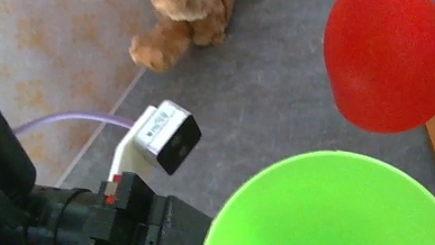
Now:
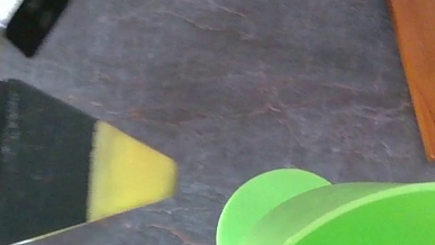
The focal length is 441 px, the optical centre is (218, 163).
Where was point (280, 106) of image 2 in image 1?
hidden
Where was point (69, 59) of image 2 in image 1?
[191, 191]
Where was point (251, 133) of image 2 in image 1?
out of view
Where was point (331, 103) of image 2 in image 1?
hidden
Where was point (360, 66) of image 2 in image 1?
hidden
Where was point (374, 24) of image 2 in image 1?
[426, 174]
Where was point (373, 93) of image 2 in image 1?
hidden
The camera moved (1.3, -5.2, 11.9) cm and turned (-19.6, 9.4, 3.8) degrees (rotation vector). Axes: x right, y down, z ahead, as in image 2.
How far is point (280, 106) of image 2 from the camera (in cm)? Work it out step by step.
In image 1: hidden, so can't triangulate
Depth ~ 36.5 cm
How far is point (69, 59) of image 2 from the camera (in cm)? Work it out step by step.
In image 1: (191, 191)
Lens distortion: small
With the camera's turn undone = (191, 191) rotated by (19.6, -9.4, -3.8) degrees = (111, 40)
Parallax in x = 111 - 69 = 42 px
Pixels from centre = 111 - 218 = -107 px
Depth = (focal length * move right - pixels from centre * move ahead) / parallax = (441 * 1.3 - (-107) * 11.9) / 42 = (573.3 - (-1273.3)) / 42 = 1846.6 / 42 = 44.0 cm
